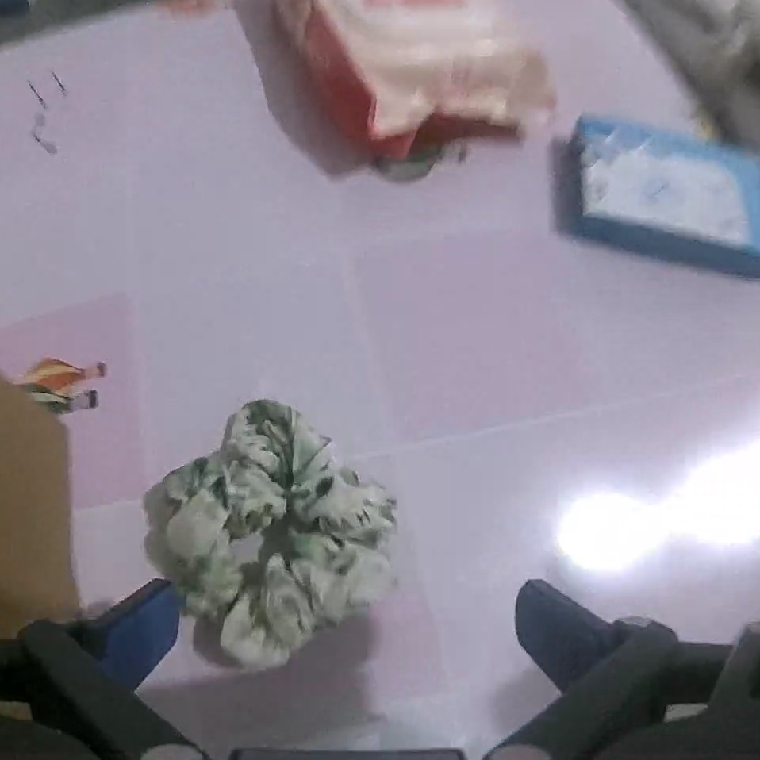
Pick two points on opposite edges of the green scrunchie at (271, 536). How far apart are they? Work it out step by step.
True size ≈ 7.4 cm
Opposite edges: (200, 457), (346, 618)
Size in pixels = √((346 − 200)² + (618 − 457)²) = 217 px
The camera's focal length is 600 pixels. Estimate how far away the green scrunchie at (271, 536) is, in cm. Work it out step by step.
Depth = focal length × true size ÷ size in pixels = 600 × 7.4 ÷ 217 = 20.5 cm
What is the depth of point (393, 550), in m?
0.216
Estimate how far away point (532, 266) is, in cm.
25.4
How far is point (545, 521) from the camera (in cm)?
22.2
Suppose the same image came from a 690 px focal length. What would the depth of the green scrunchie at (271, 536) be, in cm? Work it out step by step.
Depth = focal length × true size ÷ size in pixels = 690 × 7.4 ÷ 217 = 23.5 cm
